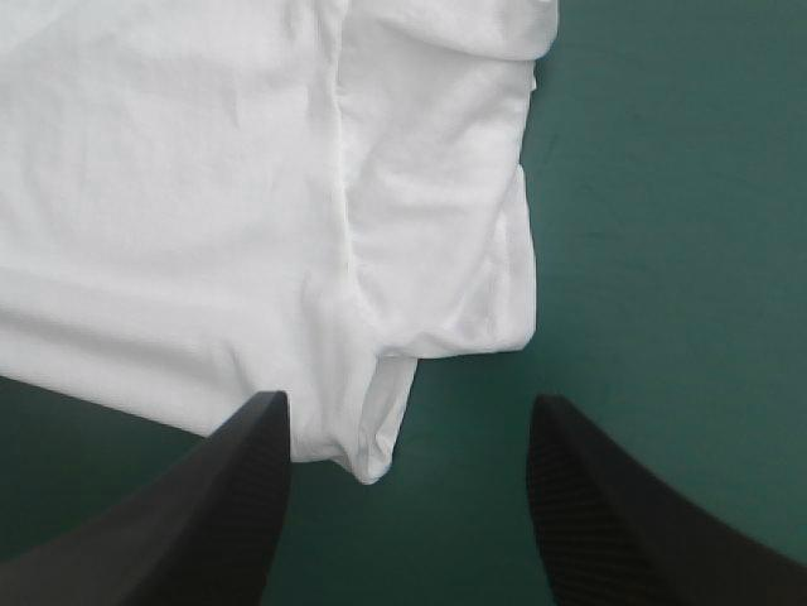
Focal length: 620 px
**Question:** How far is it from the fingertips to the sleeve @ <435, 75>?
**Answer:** approximately 0.205 m

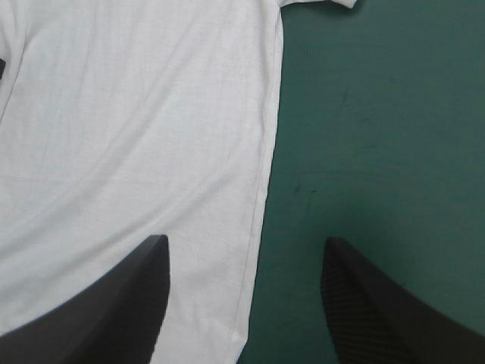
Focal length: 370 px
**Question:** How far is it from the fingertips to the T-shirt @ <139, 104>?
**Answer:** approximately 0.269 m

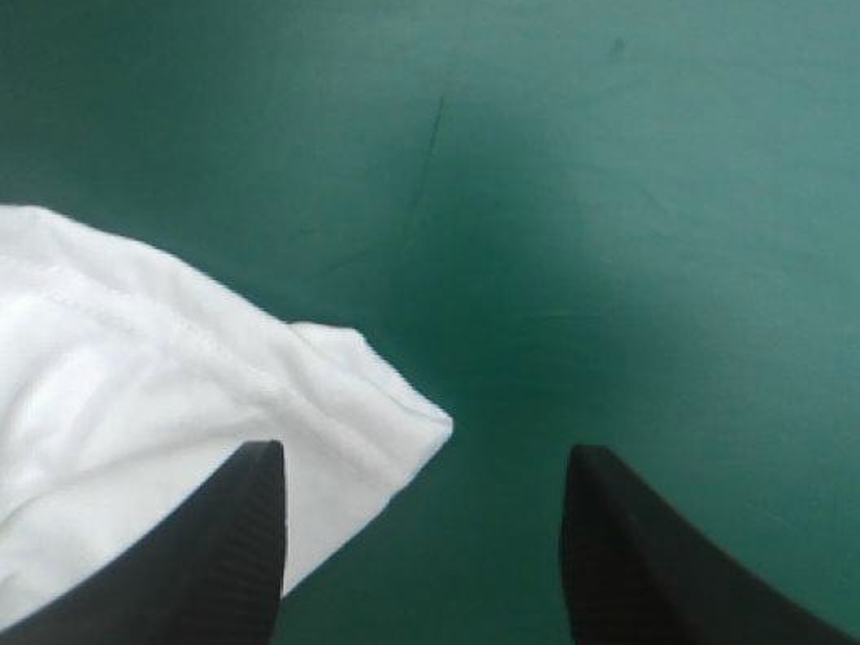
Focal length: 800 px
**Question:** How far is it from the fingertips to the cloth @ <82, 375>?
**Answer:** approximately 0.090 m

